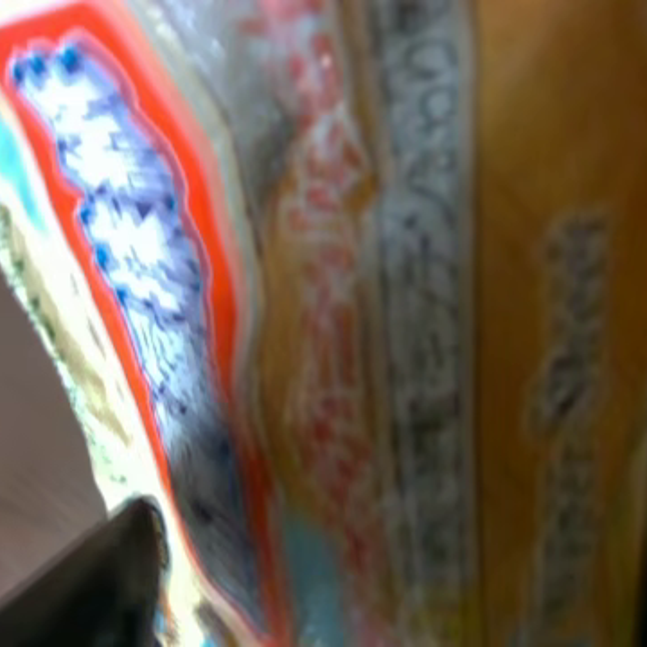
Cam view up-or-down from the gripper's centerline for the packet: up
